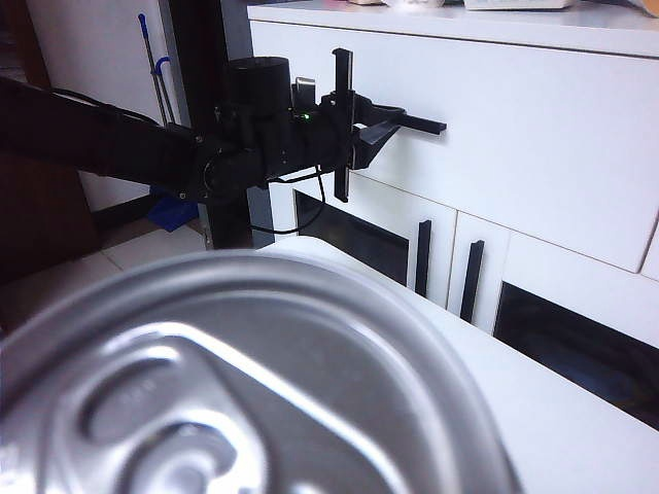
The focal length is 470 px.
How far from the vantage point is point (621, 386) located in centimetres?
50.7

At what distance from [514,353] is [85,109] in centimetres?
47.4

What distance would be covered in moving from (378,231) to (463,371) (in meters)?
0.26

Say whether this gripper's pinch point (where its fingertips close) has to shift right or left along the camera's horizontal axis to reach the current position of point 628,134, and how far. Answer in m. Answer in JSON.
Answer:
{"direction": "right", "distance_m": 0.265}

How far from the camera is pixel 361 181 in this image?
68.8 cm

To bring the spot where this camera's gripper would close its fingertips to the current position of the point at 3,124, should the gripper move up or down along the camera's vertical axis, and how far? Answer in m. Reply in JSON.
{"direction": "up", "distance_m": 0.112}

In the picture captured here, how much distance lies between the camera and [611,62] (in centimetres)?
39.9

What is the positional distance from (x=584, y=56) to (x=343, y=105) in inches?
9.02

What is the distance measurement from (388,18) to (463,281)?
337 mm

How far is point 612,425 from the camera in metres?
0.44

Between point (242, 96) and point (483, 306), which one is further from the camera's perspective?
point (483, 306)

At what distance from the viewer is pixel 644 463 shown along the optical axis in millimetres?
406

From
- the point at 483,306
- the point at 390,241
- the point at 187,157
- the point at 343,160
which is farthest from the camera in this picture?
the point at 390,241

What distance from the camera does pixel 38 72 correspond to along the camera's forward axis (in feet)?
6.05

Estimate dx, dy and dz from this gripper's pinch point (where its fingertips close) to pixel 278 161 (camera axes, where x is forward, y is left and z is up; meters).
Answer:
(0.360, 0.046, 0.119)

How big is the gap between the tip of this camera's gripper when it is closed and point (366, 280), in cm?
52.1

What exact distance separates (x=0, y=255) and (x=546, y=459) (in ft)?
7.35

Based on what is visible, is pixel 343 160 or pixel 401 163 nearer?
pixel 343 160

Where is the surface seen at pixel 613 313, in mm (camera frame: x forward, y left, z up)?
(483, -285, -70)

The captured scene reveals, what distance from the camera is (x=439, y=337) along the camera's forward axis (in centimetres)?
54.5

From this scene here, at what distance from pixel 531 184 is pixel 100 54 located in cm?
214.6

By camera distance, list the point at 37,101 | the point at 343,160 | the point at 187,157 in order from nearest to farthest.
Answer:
the point at 37,101 < the point at 187,157 < the point at 343,160

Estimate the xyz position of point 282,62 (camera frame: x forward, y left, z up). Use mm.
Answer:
(433, 49, 169)

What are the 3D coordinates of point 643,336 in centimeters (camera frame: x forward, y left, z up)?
(46.9, -30.7, -9.1)

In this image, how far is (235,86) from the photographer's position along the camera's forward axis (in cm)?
42.2

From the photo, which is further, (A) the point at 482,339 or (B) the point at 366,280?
(B) the point at 366,280

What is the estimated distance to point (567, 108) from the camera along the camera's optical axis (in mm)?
440
